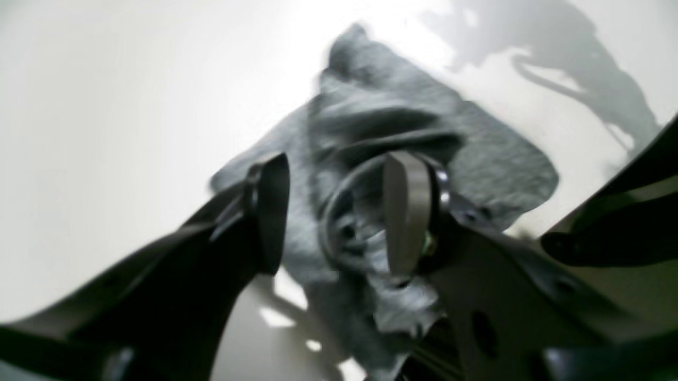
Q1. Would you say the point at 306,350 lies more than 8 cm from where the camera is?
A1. Yes.

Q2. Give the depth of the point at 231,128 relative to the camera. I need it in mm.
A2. 233 mm.

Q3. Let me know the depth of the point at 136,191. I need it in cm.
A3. 21.1 cm.

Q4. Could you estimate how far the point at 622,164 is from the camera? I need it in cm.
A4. 26.0 cm.

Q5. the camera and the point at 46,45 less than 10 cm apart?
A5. No.

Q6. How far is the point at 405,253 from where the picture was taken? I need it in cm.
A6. 9.0 cm.

